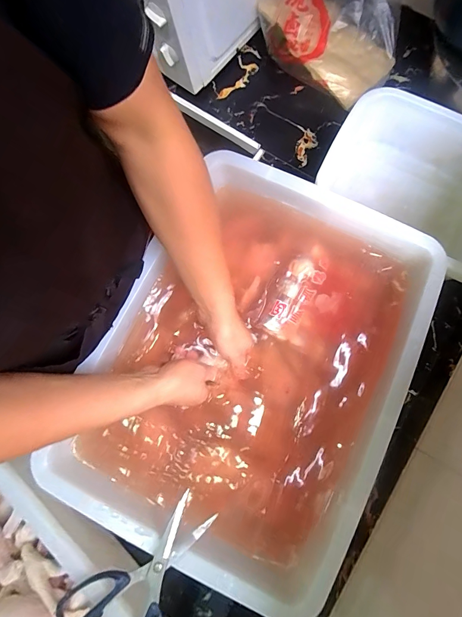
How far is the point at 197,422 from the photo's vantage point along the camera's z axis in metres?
0.524

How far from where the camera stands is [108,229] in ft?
1.169

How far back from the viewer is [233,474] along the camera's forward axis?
495 millimetres

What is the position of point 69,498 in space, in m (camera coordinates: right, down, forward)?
(-0.184, 0.218, 0.452)

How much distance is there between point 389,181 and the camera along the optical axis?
23.35 inches

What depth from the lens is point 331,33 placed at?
56.2 cm

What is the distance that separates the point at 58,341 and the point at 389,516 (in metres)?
0.460

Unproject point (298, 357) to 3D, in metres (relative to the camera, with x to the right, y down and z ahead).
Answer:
(0.103, 0.071, 0.524)

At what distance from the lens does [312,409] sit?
0.489 meters

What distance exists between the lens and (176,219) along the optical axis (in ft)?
1.227

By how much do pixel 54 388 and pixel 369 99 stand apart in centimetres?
57.9

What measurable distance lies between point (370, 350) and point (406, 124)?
369 millimetres

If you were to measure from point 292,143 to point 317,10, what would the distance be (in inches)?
8.25

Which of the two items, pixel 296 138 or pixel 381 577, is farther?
pixel 296 138

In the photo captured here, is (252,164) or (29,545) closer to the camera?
(252,164)

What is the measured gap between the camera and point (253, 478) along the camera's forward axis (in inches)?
19.37

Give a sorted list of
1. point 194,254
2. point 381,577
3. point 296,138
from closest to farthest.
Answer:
point 194,254, point 381,577, point 296,138

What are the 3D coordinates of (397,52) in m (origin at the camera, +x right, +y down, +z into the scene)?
(0.318, -0.489, 0.600)

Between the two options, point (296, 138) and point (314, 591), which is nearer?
point (314, 591)

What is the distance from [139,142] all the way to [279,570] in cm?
50.6

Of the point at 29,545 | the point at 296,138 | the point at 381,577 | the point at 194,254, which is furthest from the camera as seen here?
the point at 296,138

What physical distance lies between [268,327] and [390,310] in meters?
0.179

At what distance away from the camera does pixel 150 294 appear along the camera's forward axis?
1.692ft
